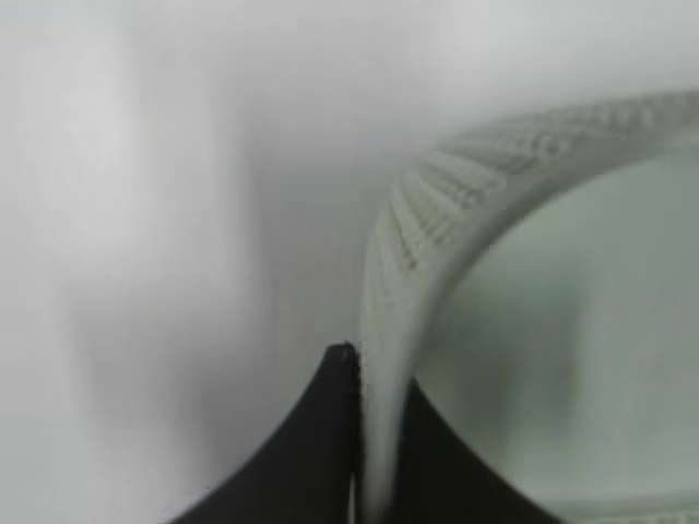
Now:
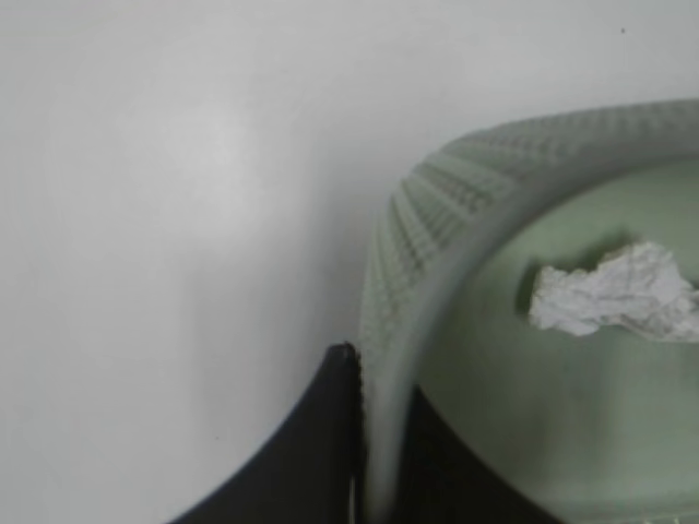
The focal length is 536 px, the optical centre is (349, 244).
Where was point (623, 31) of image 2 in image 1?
out of view
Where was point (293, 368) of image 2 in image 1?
[185, 429]
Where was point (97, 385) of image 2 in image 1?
out of view
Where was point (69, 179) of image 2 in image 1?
out of view
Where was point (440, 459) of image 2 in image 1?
on the gripper
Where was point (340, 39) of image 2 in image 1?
out of view
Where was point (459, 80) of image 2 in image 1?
[400, 26]
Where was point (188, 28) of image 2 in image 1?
out of view
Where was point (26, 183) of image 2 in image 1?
out of view
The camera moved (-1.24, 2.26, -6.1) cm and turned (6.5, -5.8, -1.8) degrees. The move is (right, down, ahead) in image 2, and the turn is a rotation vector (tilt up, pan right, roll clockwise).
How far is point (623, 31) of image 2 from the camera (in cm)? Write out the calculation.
In image 1: out of view, so can't triangulate
Depth ≈ 20.8 cm
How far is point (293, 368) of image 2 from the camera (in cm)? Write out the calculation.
In image 1: (185, 429)
Lens distortion: small
Corrected for the turn = (185, 429) rotated by (-6.5, 5.8, 1.8) degrees = (230, 490)
Shift in y = 490 − 368 = 122 px
Pixels from centre = 490 − 244 = 246 px
Depth = (focal length × move down − pixels from centre × move ahead) / shift = (536 × 2.26 − 246 × (-6.1)) / 122 = (1211.36 − (-1500.6)) / 122 = 2711.96 / 122 = 22.2 cm
